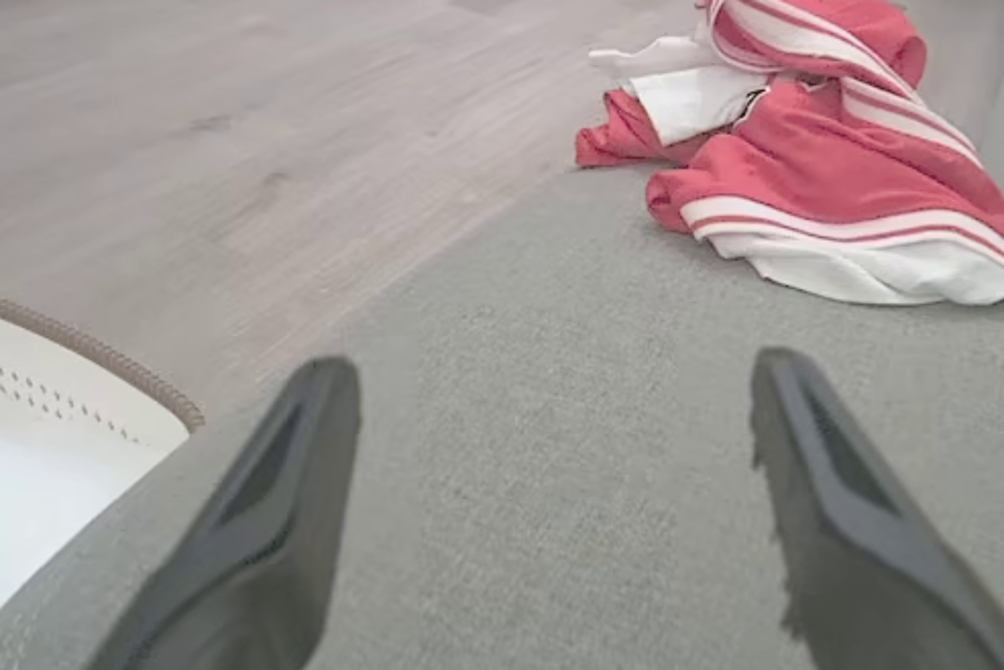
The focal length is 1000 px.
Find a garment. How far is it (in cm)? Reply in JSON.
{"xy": [833, 190], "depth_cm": 42.3}
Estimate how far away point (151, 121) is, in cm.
131.3
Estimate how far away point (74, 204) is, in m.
1.110
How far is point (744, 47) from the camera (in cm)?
49.6
